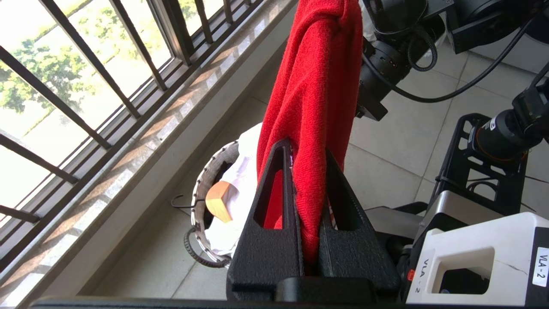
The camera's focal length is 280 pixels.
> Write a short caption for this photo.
A robot gripper holds up a piece of cloth near a barred window, with a basket on the tiled floor below.
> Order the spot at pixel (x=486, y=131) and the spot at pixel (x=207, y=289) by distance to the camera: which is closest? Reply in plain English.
Closer: the spot at pixel (x=486, y=131)
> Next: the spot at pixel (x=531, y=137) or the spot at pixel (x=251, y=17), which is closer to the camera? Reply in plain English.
It looks like the spot at pixel (x=531, y=137) is nearer.
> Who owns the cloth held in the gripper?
The photo can't tell me that.
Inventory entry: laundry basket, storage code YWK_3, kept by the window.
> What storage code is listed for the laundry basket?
YWK_3
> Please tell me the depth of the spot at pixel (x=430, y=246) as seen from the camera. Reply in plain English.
Depth: 50.3 cm.
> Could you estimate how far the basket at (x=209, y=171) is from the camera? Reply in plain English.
About 82.1 cm from the camera.
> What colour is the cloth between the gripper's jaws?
Red.
